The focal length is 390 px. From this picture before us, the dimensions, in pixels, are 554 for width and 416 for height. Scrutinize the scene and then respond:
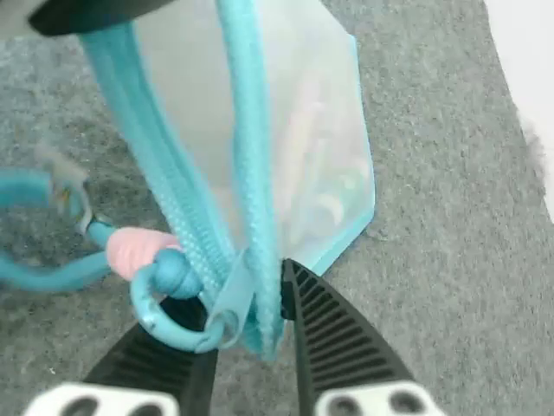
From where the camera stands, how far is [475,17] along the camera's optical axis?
0.398 meters

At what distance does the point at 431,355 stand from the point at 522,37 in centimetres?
31.0

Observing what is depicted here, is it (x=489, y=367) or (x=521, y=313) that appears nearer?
(x=489, y=367)

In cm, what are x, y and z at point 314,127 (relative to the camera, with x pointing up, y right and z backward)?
(5.5, 2.0, -26.5)

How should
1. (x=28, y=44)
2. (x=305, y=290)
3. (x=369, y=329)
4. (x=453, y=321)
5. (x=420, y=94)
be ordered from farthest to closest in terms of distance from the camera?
(x=420, y=94) → (x=453, y=321) → (x=28, y=44) → (x=305, y=290) → (x=369, y=329)

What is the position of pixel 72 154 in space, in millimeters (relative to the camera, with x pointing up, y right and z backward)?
(26, -105, -193)

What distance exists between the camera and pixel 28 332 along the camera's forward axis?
0.563ft

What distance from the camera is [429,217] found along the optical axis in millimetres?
310

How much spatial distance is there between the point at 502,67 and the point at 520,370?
0.945ft

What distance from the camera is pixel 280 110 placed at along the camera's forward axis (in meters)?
0.252

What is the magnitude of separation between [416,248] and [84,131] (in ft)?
0.768

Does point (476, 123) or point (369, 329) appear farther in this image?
point (476, 123)

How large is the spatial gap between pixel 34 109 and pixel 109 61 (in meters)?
0.140

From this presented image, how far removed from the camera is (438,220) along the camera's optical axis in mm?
313

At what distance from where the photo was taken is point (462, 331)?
0.302 meters

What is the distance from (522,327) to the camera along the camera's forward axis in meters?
0.340

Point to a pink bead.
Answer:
(134,248)

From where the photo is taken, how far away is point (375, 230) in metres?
0.280
